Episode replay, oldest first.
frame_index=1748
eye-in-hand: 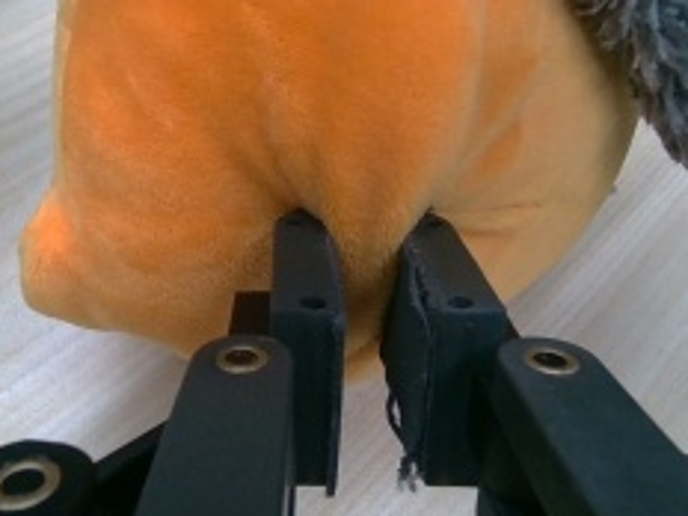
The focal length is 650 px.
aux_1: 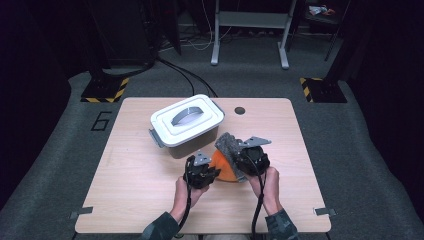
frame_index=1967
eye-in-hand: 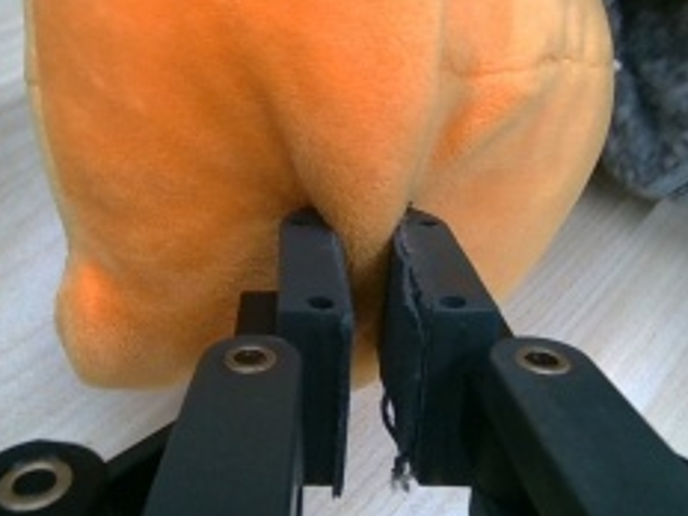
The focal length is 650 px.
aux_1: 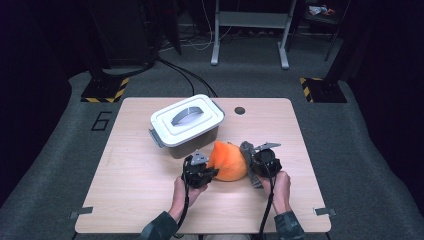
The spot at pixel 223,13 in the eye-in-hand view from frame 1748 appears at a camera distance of 10.3 cm.
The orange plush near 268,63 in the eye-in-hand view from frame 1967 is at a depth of 10.5 cm.
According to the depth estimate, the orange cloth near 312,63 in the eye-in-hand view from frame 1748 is 10.3 cm from the camera.
